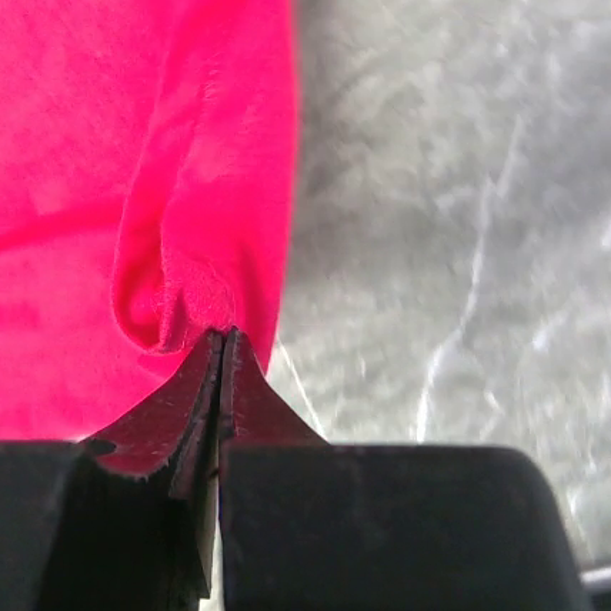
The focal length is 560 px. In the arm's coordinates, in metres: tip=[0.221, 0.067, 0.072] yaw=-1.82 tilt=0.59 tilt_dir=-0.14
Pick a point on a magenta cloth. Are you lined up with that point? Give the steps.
Magenta cloth: pixel (36, 133)
Going straight down, the gripper lands at: (240, 295)
Offset right in the picture ~ -0.073 m
Offset up in the picture ~ 0.054 m
Picture right, in the arm's axes = (cos(yaw), sin(yaw)) = (cos(-1.82), sin(-1.82)) = (-0.247, -0.969)
Picture up, in the arm's axes = (-sin(yaw), cos(yaw)) = (0.969, -0.247)
Move = offset right * picture right + offset up * picture up = -0.073 * (-0.247, -0.969) + 0.054 * (0.969, -0.247) = (0.070, 0.057) m
Target = tip + move = (0.221, 0.067) + (0.070, 0.057) = (0.291, 0.124) m
Length of the move = sqrt(0.070**2 + 0.057**2) = 0.090 m
Lined up (within 0.02 m)? 0.090 >= 0.02, so no
